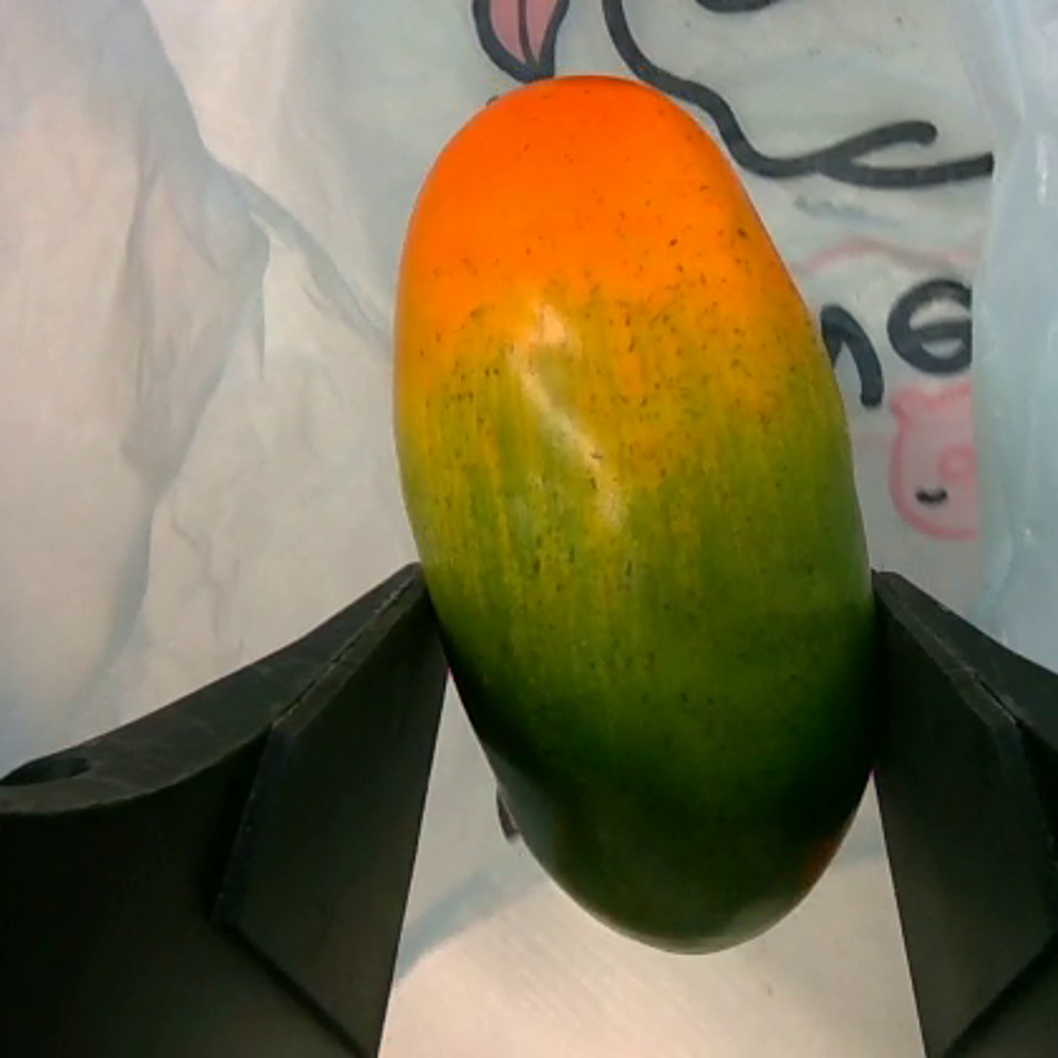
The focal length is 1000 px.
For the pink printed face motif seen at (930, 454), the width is 2 cm.
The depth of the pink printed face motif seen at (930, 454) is 23 cm.
